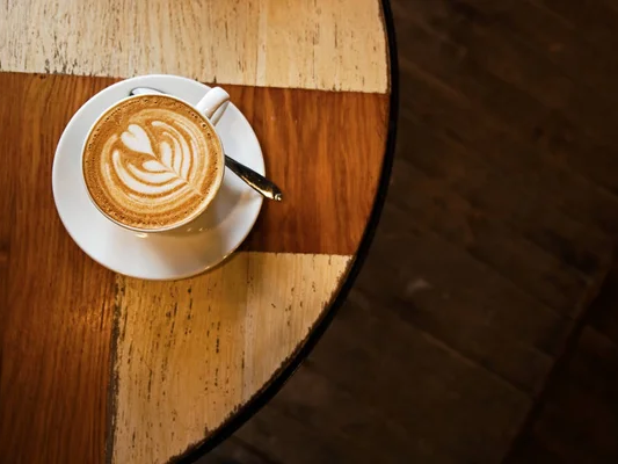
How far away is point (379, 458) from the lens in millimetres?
890

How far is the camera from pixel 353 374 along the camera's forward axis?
86 cm

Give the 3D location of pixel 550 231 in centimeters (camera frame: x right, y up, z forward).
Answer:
(38, 0, 101)

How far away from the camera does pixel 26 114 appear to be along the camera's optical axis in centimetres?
58

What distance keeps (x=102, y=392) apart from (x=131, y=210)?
0.17 metres

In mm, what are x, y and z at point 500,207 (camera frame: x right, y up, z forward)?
(305, 40, 1010)

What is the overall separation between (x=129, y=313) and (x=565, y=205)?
0.75 meters

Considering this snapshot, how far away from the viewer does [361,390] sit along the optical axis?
86cm

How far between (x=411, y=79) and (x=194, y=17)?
481 mm

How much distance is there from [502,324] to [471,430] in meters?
0.17

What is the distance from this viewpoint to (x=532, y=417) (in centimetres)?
102

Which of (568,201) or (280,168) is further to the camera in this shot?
(568,201)

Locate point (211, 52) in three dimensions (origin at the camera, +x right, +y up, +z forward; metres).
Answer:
(-0.09, 0.17, 0.60)

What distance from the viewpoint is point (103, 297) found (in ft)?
1.85

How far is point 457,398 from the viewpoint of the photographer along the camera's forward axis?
3.08 feet

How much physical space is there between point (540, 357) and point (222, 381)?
63 centimetres

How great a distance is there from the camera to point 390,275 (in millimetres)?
963

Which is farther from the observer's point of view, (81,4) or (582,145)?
(582,145)

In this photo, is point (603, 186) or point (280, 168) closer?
point (280, 168)

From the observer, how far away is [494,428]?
0.97 meters

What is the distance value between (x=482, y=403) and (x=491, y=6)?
631 millimetres
